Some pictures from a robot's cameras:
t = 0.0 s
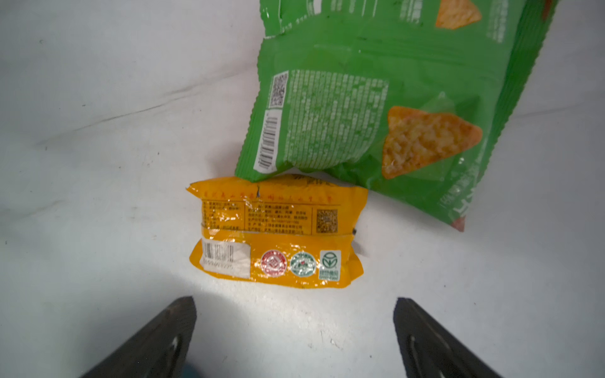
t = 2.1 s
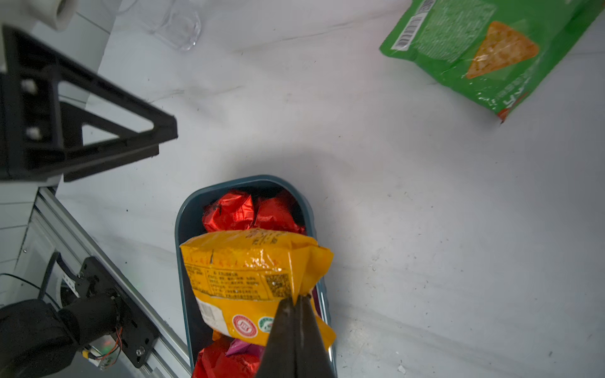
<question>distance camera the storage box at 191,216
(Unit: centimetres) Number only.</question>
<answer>25.3</answer>
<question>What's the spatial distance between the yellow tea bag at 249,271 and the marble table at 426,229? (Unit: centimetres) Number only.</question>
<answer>19.6</answer>
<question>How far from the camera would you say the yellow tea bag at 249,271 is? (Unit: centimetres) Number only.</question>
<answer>9.7</answer>
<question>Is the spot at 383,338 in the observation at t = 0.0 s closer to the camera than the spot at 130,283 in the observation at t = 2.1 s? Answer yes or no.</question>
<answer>Yes</answer>
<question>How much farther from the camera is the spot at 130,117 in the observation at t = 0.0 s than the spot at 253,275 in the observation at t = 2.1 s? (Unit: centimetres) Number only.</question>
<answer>6.2</answer>
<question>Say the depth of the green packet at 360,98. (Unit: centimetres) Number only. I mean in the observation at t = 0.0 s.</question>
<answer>9.4</answer>
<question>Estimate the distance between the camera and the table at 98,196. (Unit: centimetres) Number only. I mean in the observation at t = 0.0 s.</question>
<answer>16.7</answer>
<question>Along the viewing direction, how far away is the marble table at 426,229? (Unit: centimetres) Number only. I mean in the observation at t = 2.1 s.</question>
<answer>21.8</answer>
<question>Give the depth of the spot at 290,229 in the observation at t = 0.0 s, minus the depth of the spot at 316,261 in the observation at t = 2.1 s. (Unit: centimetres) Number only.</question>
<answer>2.2</answer>
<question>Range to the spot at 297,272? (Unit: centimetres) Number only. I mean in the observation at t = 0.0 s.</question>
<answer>12.0</answer>
